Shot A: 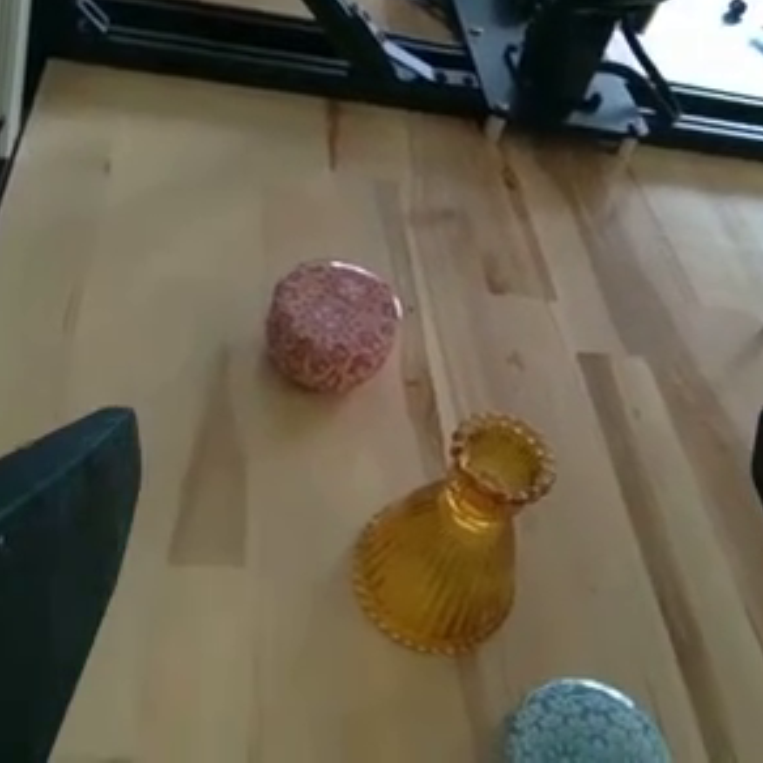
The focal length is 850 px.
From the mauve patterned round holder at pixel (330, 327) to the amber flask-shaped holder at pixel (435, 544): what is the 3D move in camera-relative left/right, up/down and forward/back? 4.5 cm to the right / 8.2 cm down / 6.7 cm back.
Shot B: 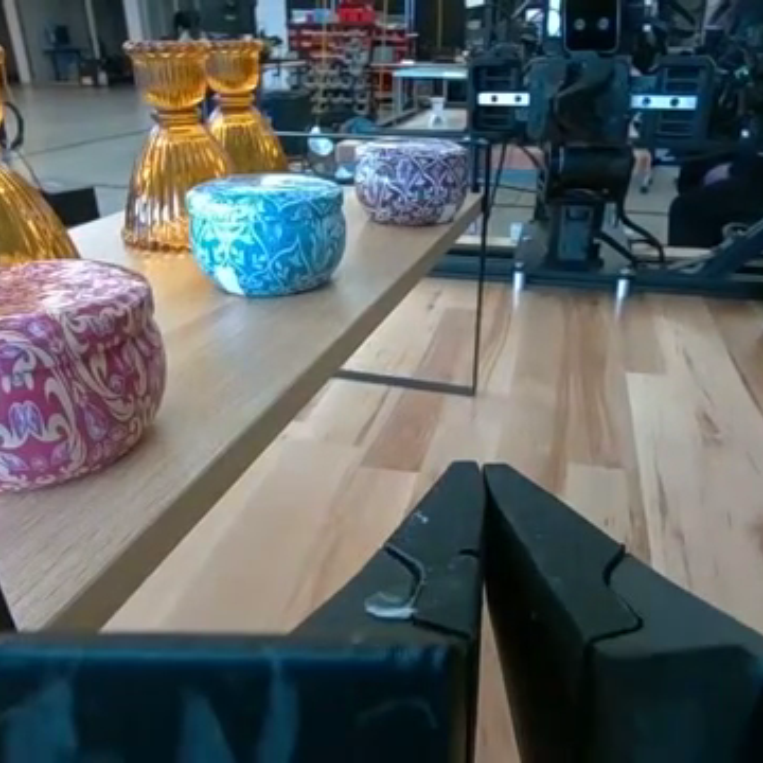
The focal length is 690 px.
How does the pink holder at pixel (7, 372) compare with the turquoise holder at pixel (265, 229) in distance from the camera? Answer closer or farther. Closer.
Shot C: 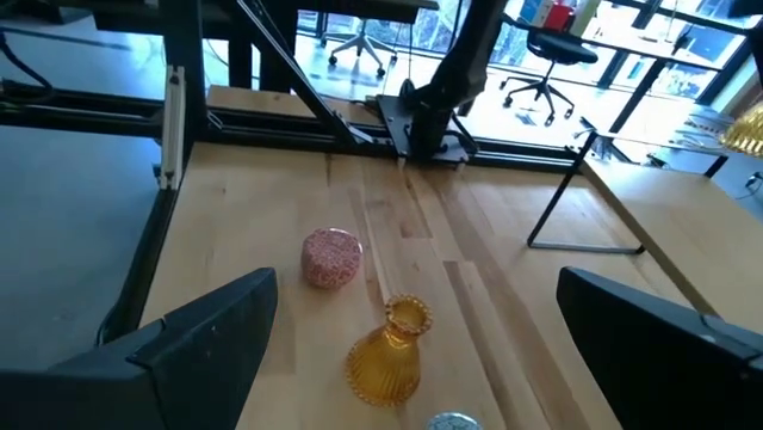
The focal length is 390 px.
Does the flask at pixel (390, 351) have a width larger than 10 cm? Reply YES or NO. NO.
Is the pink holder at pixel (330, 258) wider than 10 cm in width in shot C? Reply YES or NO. NO.
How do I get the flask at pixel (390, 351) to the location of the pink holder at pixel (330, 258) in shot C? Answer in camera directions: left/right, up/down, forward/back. 6.1 cm to the left / 7.0 cm up / 7.4 cm forward.
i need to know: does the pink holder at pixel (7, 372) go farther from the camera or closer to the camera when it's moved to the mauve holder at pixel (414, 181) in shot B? Farther.
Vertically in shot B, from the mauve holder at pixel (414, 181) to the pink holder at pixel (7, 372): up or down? Down.
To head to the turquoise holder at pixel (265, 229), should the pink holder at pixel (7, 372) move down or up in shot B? Up.
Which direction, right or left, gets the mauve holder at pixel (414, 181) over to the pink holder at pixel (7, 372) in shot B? Left.
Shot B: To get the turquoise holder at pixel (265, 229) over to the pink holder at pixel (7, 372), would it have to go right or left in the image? Left.
